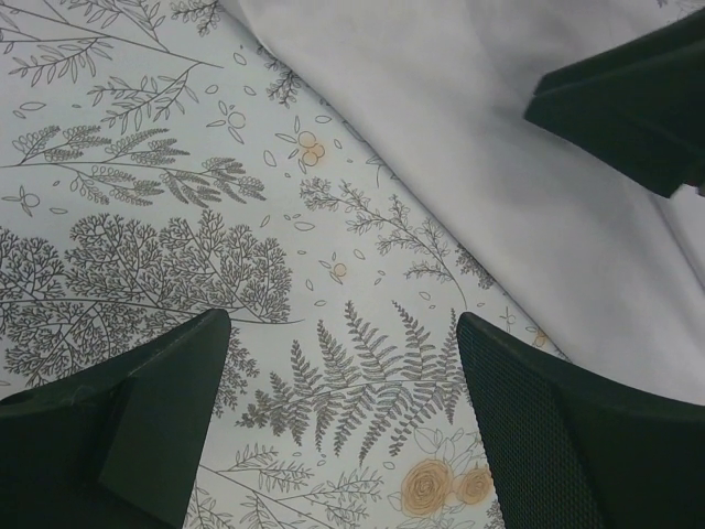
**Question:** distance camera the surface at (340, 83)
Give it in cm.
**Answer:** 22.9 cm

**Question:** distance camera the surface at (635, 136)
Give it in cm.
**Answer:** 20.2 cm

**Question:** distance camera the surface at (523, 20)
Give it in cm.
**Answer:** 26.9 cm

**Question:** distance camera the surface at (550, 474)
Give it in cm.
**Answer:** 8.2 cm

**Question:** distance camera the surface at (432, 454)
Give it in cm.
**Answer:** 28.1 cm

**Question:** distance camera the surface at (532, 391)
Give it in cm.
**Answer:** 8.9 cm

